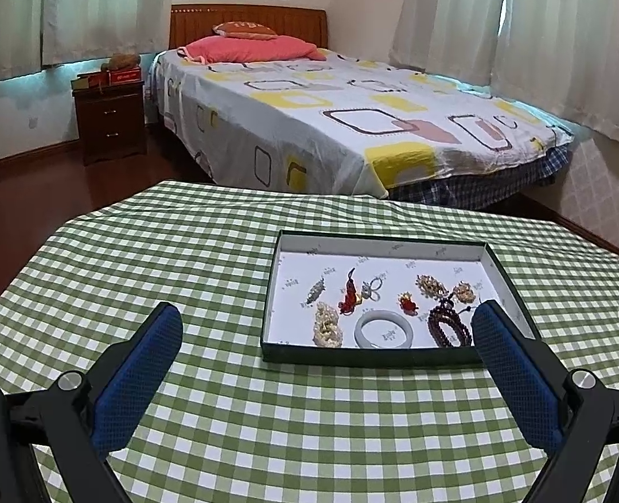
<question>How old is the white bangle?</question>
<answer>The photo can't show its age.</answer>
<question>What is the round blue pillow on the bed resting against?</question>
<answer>The pillow isn't blue; it's reddish-pink.</answer>
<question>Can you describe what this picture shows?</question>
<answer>A gripper reaches over a checked cloth toward a shallow box of jewelry and trinkets, with a bed, a nightstand and curtains in the background.</answer>
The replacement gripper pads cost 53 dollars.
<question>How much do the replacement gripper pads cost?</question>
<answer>53 dollars</answer>
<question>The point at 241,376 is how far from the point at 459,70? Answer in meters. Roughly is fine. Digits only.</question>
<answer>2.0</answer>
